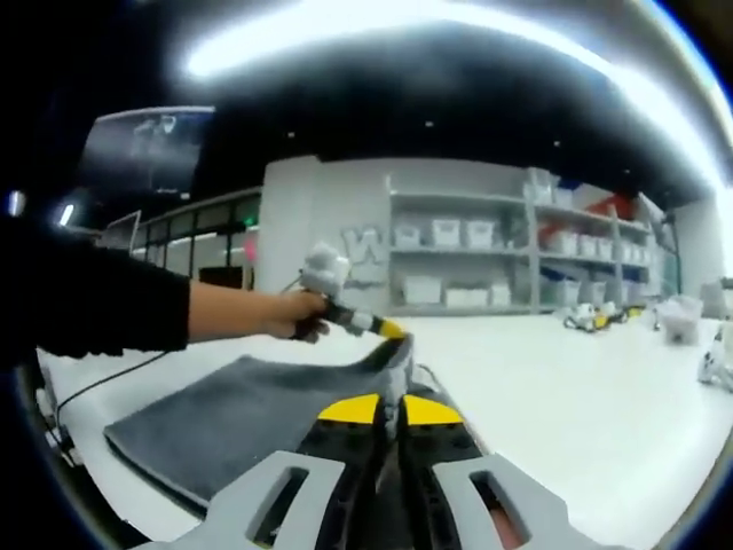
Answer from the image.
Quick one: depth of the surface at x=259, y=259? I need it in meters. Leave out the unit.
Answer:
2.78
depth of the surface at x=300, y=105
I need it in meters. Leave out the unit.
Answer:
2.03
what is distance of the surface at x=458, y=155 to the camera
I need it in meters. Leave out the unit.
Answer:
2.89
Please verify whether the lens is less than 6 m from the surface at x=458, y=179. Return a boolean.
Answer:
True
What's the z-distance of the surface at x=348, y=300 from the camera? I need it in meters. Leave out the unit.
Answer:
2.82
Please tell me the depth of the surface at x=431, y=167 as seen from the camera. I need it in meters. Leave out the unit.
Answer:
2.90
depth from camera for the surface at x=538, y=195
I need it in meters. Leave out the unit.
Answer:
2.28
